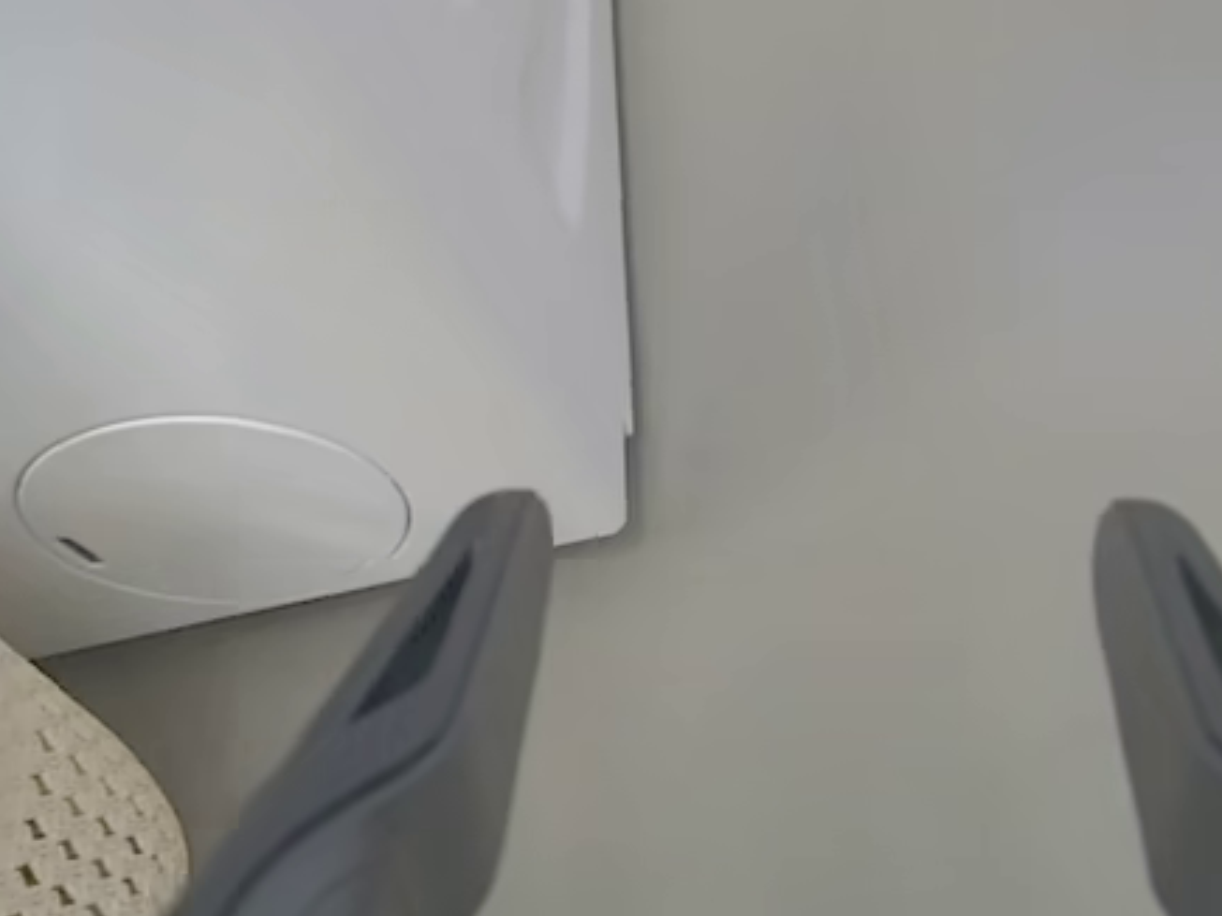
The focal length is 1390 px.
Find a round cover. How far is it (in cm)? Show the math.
Location: (214, 512)
Edge pixels: (18, 517), (411, 517)
Size in pixels = 411 − 18 = 393 px
Real size ≈ 10.7 cm
Depth = focal length × real size ÷ size in pixels = 1390 × 10.7 ÷ 393 = 37.8 cm
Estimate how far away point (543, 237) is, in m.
0.39
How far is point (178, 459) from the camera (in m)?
0.37
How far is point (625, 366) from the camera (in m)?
0.46
